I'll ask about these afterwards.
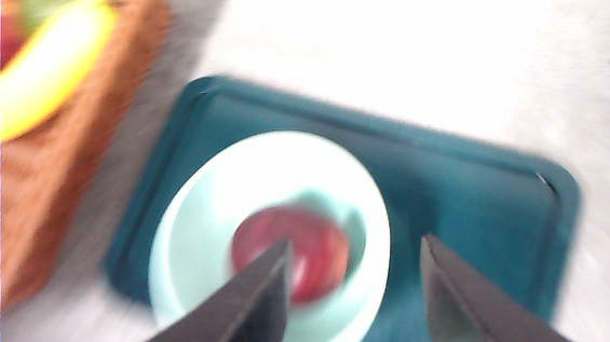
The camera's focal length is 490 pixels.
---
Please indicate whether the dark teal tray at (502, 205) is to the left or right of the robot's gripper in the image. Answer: Right
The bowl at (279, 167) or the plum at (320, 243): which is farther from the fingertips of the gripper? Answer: The bowl
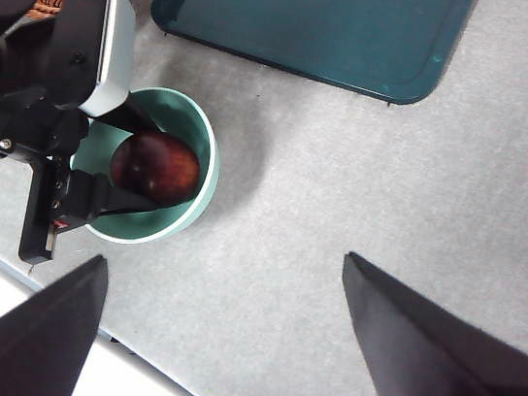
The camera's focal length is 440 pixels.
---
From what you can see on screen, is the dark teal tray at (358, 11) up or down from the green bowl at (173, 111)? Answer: Up
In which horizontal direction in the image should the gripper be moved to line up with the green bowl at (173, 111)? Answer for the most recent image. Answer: Left
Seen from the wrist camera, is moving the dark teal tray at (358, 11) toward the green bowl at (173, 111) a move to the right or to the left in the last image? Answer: Left
